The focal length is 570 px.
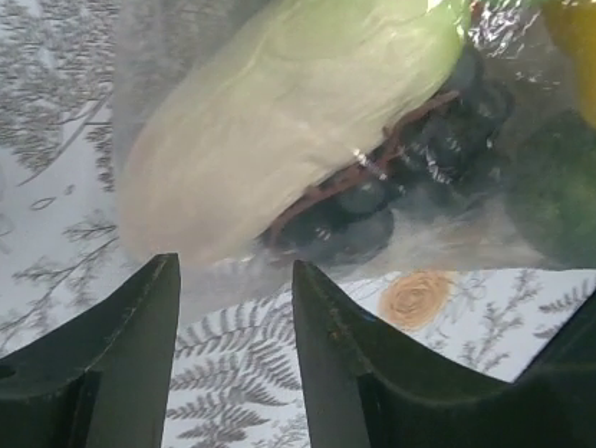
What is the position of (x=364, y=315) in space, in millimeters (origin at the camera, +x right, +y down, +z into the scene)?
(12, 17, 105)

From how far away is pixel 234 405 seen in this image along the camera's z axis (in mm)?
282

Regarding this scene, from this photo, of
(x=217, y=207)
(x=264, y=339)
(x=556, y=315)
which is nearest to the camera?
(x=217, y=207)

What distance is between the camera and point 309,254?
0.20 m

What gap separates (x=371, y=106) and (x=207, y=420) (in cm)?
19.1

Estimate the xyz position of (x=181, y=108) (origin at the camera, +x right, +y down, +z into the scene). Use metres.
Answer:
(-0.034, -0.034, 0.160)

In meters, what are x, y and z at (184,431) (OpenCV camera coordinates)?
(-0.056, 0.103, 0.278)

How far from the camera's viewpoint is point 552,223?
21.7cm

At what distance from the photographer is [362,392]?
0.225ft

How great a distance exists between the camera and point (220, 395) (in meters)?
0.28

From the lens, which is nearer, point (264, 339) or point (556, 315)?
point (264, 339)

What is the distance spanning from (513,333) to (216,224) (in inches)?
9.31

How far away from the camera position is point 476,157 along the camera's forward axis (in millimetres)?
194

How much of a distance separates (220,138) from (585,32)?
0.11m

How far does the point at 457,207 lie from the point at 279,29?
95 millimetres

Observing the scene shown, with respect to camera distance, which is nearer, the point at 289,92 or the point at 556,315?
the point at 289,92

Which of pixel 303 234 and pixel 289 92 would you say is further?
pixel 303 234

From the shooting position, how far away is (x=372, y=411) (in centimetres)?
6.4

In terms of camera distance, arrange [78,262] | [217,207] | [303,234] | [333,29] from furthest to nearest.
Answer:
[78,262], [303,234], [217,207], [333,29]

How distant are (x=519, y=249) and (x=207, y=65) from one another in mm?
143

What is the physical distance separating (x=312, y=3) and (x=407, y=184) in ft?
0.22

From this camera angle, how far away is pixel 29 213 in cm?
19.9

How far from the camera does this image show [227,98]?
6.09 inches
